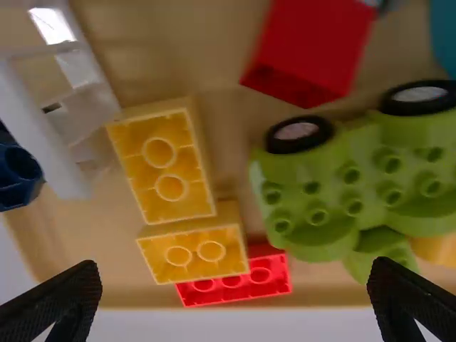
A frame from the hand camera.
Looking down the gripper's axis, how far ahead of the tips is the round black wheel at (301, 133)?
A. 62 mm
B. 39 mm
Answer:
B
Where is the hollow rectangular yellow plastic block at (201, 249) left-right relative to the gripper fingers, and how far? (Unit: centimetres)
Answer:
left 1.6 cm
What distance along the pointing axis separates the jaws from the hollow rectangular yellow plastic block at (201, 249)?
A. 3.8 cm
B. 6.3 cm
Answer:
A
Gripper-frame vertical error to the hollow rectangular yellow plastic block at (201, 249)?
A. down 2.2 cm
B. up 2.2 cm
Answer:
A
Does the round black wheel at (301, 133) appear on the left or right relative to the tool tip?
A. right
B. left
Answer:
A
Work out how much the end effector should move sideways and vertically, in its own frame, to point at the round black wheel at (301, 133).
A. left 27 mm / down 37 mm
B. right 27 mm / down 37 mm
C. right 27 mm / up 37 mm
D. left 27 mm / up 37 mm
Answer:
C
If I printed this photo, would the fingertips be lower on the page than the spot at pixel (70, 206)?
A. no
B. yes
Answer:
B
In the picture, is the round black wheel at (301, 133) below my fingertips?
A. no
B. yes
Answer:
A
